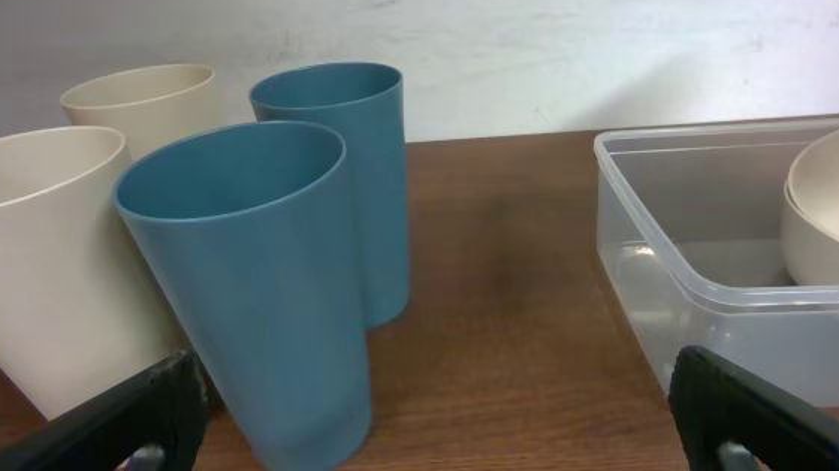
Given the fingertips' 10 centimeters straight-line range, does the cup located at (x=69, y=319) lie in range?
=> no
Should the gripper translate right or left in the image frame to decrease separation from the container located at (x=709, y=293)?
=> right
Would the gripper fingertips overshoot the container located at (x=709, y=293) given a forward move of 5 centimeters?
=> no
